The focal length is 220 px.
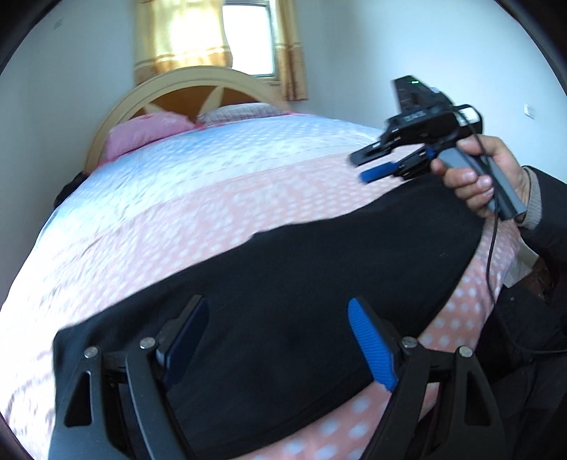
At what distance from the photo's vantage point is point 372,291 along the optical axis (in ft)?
0.514

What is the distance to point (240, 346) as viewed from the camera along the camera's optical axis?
13.0cm

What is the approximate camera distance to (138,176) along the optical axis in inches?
20.57

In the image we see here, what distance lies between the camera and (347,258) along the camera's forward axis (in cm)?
18.5

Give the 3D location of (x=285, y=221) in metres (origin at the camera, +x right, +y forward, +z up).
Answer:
(0.011, 0.268, 0.025)

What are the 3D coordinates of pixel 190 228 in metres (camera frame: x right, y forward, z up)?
(-0.117, 0.274, 0.018)

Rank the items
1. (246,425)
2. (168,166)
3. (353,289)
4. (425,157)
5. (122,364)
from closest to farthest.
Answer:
1. (122,364)
2. (246,425)
3. (353,289)
4. (425,157)
5. (168,166)

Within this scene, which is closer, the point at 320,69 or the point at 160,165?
the point at 160,165

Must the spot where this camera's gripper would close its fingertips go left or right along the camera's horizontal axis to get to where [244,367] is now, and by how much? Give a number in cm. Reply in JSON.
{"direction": "left", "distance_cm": 2.0}

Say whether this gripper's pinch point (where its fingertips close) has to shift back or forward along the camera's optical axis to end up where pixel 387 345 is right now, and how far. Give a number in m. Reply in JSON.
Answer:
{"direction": "back", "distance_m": 0.064}

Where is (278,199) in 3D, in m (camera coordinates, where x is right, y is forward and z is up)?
(0.002, 0.318, 0.063)

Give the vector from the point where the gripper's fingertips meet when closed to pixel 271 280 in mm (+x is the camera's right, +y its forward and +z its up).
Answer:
(-4, 42, 3)

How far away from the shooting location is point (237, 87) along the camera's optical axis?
4.877 feet

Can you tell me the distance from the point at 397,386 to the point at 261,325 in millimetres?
107

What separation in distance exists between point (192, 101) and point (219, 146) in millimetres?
1181

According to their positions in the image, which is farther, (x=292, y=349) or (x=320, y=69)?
(x=320, y=69)

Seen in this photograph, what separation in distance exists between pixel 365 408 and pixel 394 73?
212.0 centimetres

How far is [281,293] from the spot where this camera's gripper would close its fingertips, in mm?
32

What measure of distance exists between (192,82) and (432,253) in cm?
189.5

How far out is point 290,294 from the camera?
0.526 ft

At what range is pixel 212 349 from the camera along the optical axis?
5.07 inches

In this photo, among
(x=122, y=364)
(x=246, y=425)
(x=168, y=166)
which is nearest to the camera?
(x=122, y=364)

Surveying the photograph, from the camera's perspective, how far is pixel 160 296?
155mm

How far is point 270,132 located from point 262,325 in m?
0.818

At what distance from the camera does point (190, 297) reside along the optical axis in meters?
0.158

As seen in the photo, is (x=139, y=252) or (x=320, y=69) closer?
(x=139, y=252)

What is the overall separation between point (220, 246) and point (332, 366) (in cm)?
17.2
